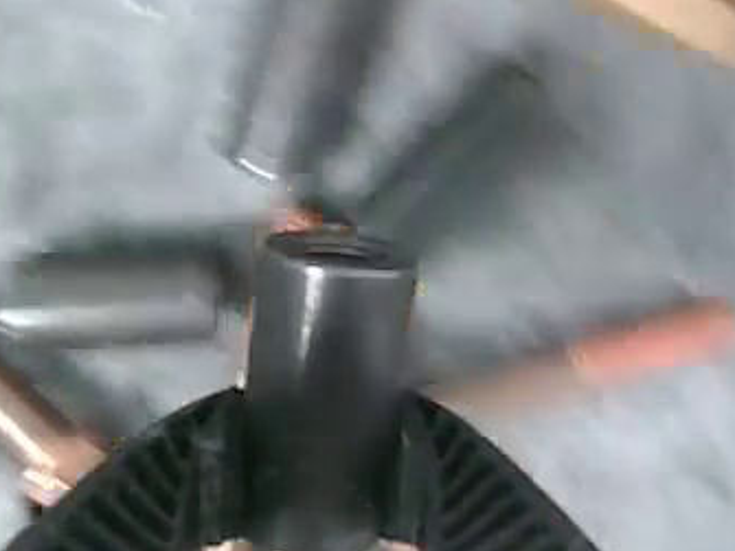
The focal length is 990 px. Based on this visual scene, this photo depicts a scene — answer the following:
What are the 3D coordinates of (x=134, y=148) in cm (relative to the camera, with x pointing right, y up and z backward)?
(-4.0, 2.2, -16.9)

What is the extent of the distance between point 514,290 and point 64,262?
7.8 centimetres

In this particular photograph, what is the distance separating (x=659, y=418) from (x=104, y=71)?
11.5 cm

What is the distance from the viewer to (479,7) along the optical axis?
0.531 ft

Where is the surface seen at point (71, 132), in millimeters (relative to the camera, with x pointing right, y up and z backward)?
(-50, 24, -168)

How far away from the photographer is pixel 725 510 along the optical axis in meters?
0.184

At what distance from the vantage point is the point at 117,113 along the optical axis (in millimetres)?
168

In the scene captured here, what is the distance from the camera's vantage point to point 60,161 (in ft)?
0.557

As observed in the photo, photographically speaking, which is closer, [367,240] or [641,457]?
[367,240]

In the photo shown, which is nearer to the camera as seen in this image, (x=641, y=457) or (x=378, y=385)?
(x=378, y=385)

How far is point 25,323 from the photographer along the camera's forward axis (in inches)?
6.63

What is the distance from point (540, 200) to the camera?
0.169 metres

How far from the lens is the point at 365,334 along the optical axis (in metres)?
0.114

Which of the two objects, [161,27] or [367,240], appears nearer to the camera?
[367,240]

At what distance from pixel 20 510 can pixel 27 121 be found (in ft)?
0.238

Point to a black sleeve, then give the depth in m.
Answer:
[323,319], 0.112 m

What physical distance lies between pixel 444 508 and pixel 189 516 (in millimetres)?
28

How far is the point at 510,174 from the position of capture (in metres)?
0.165
